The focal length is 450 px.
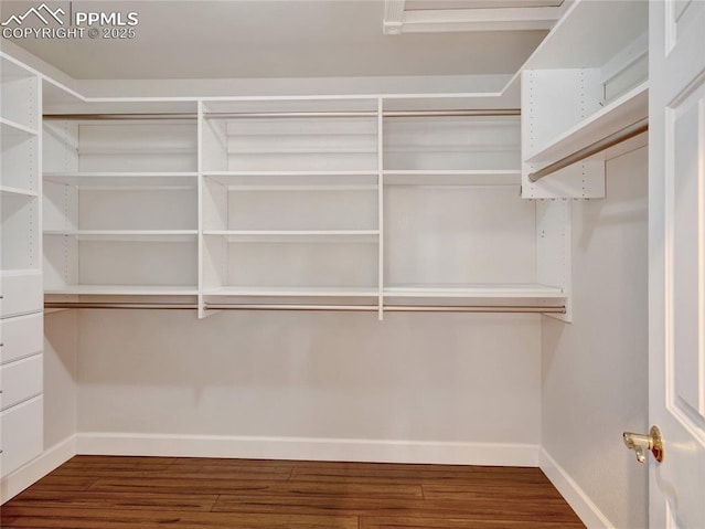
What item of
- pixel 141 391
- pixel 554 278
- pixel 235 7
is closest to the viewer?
pixel 235 7

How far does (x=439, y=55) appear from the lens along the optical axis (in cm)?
240

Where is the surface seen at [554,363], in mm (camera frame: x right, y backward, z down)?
(1098, -2450, 540)

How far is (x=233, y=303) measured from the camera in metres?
2.68

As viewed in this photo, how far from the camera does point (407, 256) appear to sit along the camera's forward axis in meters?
2.70

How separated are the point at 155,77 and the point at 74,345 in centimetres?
171

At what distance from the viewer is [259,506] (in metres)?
2.22

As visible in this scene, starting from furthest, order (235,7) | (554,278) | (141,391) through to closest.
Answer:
1. (141,391)
2. (554,278)
3. (235,7)

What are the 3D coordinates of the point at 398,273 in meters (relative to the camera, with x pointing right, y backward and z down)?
(0.28, -2.70, 0.05)

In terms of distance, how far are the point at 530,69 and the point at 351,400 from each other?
2.01 m

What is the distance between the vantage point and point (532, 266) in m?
2.65

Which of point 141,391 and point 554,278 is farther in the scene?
point 141,391

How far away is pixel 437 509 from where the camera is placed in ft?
7.20

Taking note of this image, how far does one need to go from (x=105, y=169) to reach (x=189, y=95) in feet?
2.27

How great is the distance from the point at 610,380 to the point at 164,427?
8.12 ft

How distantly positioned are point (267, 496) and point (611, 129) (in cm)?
225

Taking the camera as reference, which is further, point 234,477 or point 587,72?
point 234,477

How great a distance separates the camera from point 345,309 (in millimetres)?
2316

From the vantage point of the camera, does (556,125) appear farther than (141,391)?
No

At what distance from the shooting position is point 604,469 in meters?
1.92

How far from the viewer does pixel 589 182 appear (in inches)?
77.9

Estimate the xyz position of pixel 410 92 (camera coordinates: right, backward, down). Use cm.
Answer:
(35, -267, -102)

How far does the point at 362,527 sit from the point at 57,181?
97.3 inches
